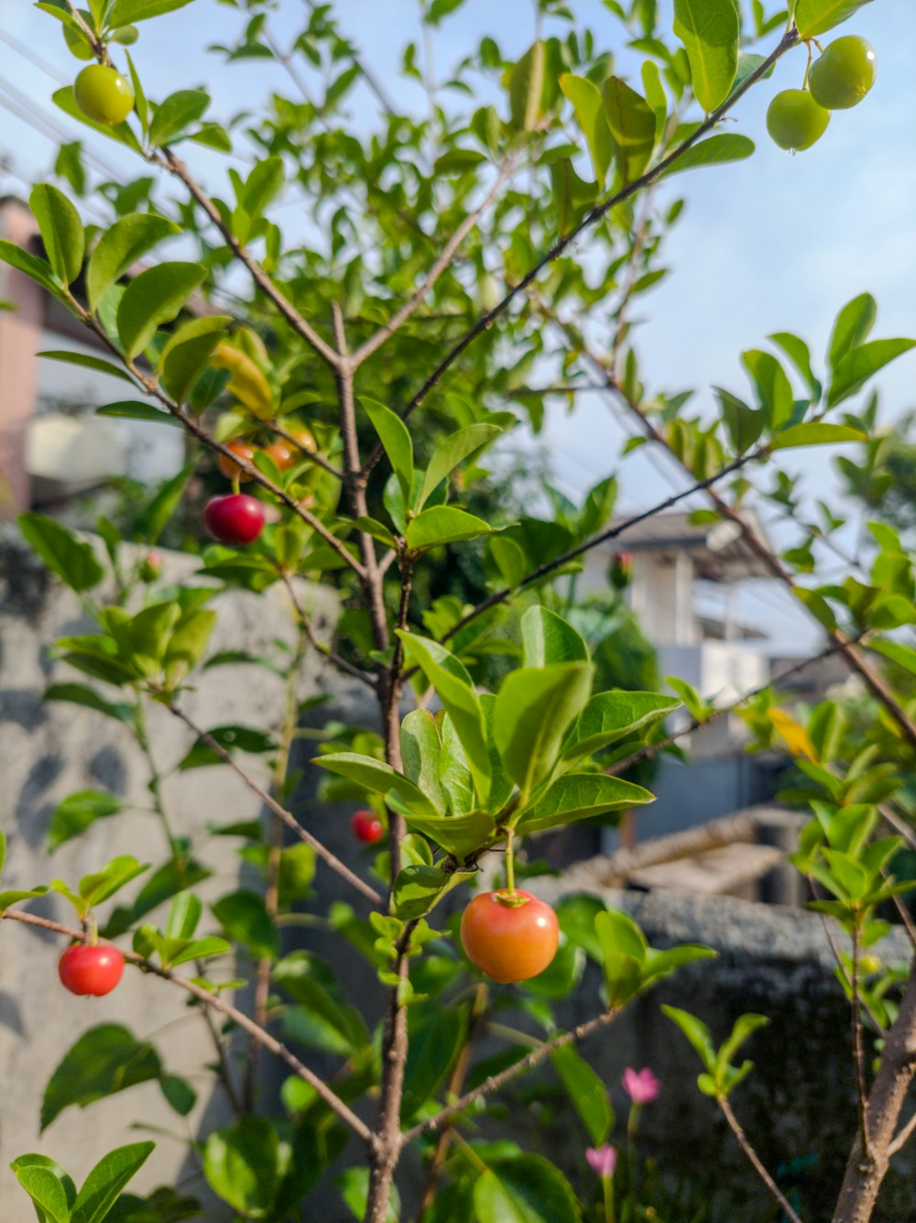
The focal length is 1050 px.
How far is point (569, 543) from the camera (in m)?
0.392
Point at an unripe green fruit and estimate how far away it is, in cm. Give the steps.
Location: (843, 73)
Opposite edges: (821, 105), (865, 40)
Span in the image = √((865 - 821)² + (105 - 40)²) = 78 px
Real span ≈ 1.9 cm
Depth = focal length · real span / span in the image = 1050 · 1.9 / 78 = 25.6 cm
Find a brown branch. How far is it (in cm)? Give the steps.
Location: (591, 220)
Opposite edges: (367, 463), (796, 33)
Span in the image = √((796 - 367)² + (463 - 33)²) = 607 px
Real span ≈ 17.0 cm
Depth = focal length · real span / span in the image = 1050 · 17.0 / 607 = 29.4 cm
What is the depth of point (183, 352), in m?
0.293
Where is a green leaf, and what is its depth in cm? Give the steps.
Location: (455, 702)
Opposite edges: (413, 634), (488, 794)
Span in the image = √((488 - 413)² + (794 - 634)²) = 177 px
Real span ≈ 3.5 cm
Depth = focal length · real span / span in the image = 1050 · 3.5 / 177 = 20.8 cm
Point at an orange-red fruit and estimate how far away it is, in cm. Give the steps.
Location: (509, 934)
Opposite edges: (462, 921), (557, 946)
Span in the image = √((557 - 462)² + (946 - 921)²) = 98 px
Real span ≈ 2.1 cm
Depth = focal length · real span / span in the image = 1050 · 2.1 / 98 = 22.5 cm
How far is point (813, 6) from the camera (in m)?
0.252
